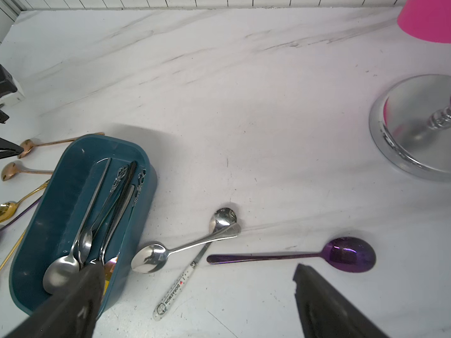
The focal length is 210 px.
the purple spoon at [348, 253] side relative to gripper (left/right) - right
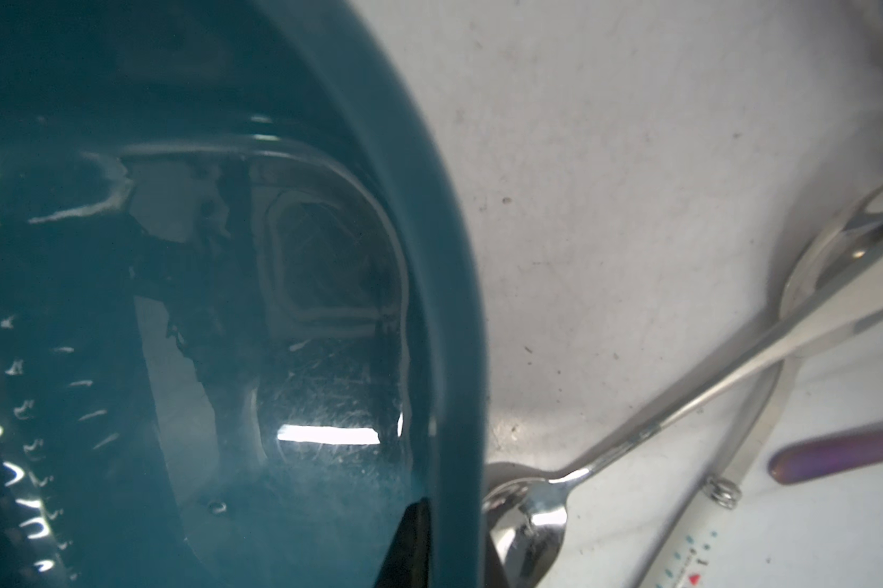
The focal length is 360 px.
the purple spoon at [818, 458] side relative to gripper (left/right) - right
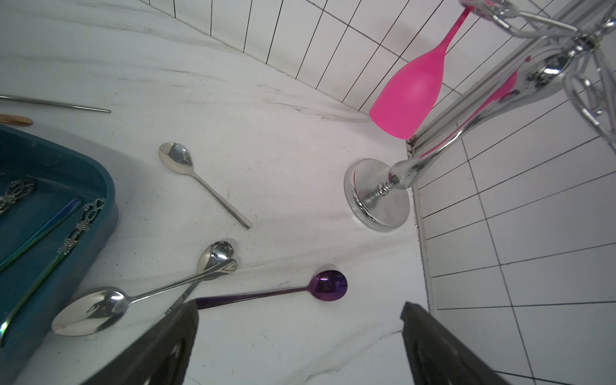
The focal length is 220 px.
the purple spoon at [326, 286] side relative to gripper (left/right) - right
